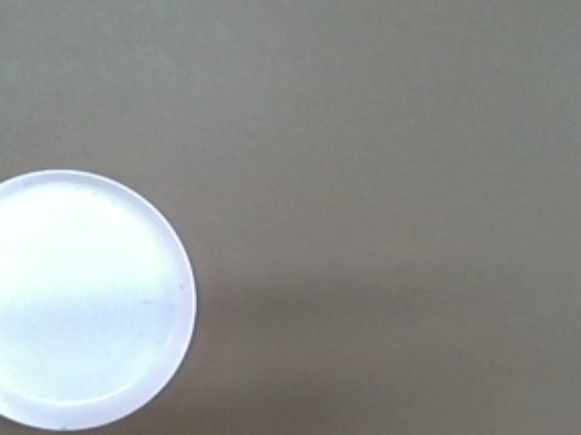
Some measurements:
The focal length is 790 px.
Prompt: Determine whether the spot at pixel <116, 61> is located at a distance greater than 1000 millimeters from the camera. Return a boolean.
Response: false

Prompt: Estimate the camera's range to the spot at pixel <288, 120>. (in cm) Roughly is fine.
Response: 57 centimeters from the camera.

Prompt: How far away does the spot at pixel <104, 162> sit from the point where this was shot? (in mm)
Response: Approximately 543 millimeters.

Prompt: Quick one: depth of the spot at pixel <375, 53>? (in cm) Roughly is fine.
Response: Depth: 57 centimeters.

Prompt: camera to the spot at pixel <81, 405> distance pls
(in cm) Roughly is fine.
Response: The spot at pixel <81, 405> sits about 55 centimeters away.

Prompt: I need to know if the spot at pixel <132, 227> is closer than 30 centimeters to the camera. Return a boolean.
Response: false

